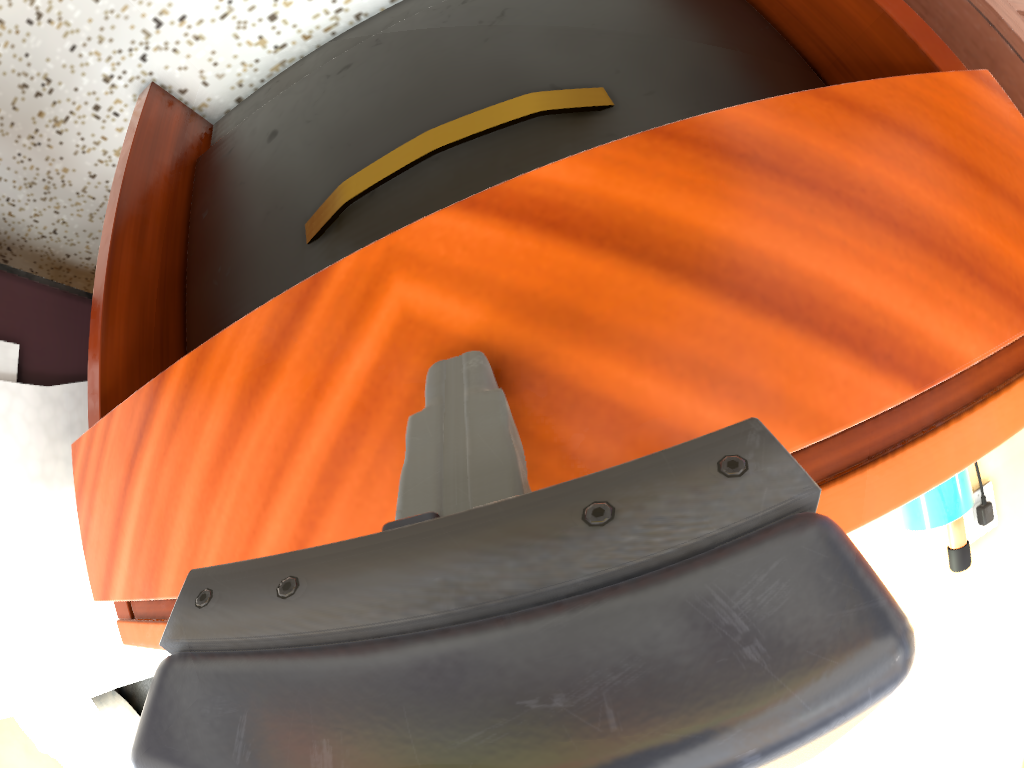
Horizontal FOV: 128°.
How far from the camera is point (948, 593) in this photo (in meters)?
0.46

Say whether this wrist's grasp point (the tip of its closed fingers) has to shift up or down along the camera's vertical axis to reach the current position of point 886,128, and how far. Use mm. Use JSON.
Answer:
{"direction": "up", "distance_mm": 110}

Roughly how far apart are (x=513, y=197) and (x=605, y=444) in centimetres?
10.0

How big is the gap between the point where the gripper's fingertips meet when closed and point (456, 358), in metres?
0.01

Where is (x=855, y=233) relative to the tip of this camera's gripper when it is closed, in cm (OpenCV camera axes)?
(14.4, -5.5, -2.5)

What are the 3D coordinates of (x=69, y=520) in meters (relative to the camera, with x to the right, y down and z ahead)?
(-0.490, 0.151, 0.320)

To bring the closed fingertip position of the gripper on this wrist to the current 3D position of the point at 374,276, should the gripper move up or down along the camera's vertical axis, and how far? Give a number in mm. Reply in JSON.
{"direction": "up", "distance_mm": 44}

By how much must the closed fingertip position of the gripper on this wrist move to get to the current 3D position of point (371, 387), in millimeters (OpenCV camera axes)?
(-39, 2, 19)

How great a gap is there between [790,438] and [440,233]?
150 mm

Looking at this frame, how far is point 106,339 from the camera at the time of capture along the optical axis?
32.2 centimetres

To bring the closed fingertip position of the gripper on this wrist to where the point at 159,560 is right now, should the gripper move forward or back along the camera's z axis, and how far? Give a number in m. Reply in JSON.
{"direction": "forward", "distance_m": 0.047}

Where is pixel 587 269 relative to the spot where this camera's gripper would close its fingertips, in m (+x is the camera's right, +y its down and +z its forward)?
(0.043, -0.039, 0.002)

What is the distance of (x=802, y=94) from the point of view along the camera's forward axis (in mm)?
142

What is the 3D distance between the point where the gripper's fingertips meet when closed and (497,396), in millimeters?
38

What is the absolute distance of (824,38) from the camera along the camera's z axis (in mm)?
243

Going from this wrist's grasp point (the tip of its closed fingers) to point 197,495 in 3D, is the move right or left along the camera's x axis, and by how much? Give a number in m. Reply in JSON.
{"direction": "left", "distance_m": 0.149}

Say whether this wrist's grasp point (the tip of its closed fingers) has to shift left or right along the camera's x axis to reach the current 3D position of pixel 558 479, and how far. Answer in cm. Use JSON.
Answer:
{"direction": "right", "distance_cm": 3.2}

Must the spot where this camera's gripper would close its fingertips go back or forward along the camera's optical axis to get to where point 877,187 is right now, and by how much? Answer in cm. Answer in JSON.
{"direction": "back", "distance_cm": 2.6}

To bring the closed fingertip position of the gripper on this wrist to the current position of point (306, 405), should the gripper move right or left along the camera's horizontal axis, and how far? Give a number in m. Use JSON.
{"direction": "left", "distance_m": 0.071}

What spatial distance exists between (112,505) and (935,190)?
1.626ft
